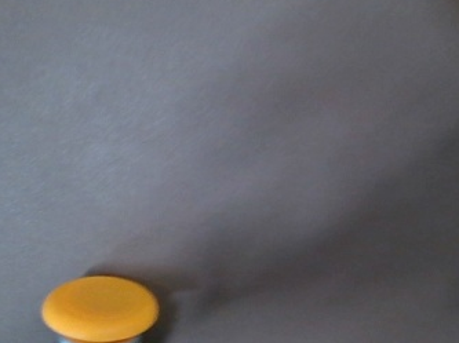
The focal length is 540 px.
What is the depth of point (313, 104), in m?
0.20
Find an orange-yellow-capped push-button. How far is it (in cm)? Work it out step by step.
Pixel: (99, 312)
Edges: (42, 310), (157, 310)
Apparent span = 157 - 42 = 115 px
True span ≈ 4.1 cm
Depth = focal length * true span / apparent span = 540 * 4.1 / 115 = 19.3 cm
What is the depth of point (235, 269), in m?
0.21
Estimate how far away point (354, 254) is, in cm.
20.5
